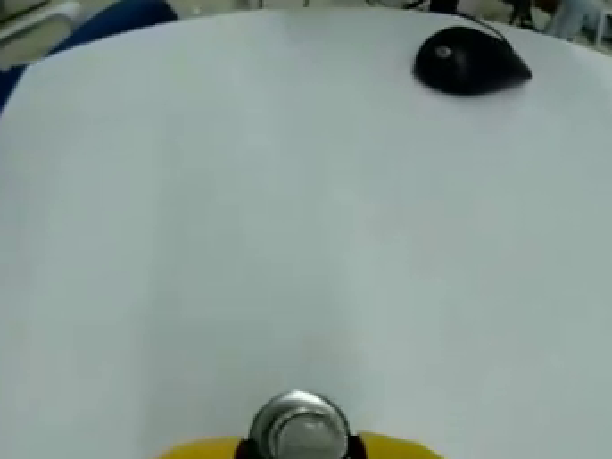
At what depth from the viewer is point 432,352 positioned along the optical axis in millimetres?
154

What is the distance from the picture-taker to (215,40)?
0.276 metres

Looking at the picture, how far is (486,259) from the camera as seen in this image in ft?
0.588

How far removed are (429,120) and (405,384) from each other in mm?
165

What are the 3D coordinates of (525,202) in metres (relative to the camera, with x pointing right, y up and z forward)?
(0.132, 0.019, 0.200)

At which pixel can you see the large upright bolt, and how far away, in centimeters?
[300, 440], 11.7 centimeters

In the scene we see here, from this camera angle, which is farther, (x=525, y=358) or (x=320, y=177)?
(x=320, y=177)

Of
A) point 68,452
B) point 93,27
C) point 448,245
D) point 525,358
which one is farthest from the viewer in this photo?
point 93,27

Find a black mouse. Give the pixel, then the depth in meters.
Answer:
(470, 59), 0.230 meters

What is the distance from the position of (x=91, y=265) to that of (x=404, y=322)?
15.5 centimetres

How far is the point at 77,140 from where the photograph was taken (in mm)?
217

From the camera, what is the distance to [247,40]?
0.275 meters

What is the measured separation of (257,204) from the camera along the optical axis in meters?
0.191

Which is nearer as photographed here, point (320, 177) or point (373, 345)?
point (373, 345)

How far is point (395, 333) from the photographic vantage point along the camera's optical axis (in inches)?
6.23

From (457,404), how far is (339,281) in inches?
3.05

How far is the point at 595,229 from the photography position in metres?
0.195

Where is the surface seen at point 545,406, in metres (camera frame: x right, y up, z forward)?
(0.117, -0.080, 0.140)

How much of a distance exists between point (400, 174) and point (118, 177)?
16.1 cm
